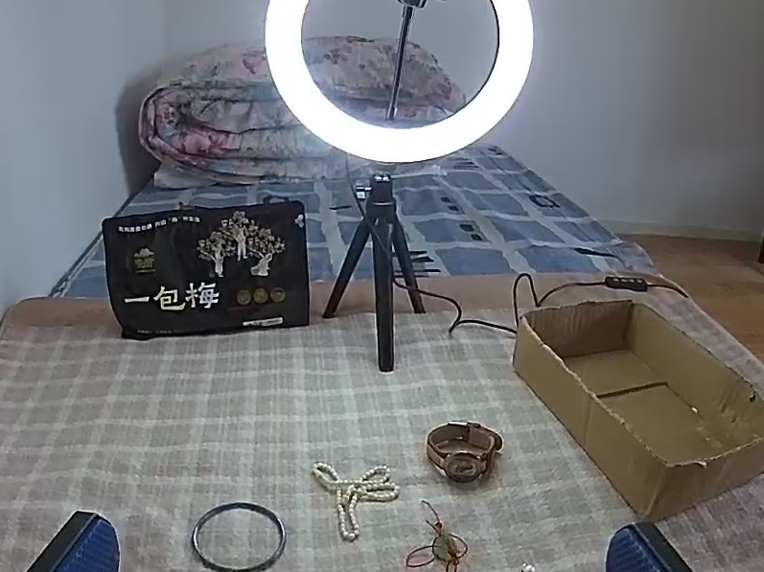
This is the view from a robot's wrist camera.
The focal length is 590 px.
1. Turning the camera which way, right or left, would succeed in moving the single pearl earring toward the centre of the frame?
right
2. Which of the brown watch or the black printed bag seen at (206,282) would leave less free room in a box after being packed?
the black printed bag
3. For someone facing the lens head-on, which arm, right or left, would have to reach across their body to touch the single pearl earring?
right
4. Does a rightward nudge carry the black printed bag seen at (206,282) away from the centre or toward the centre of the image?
toward the centre
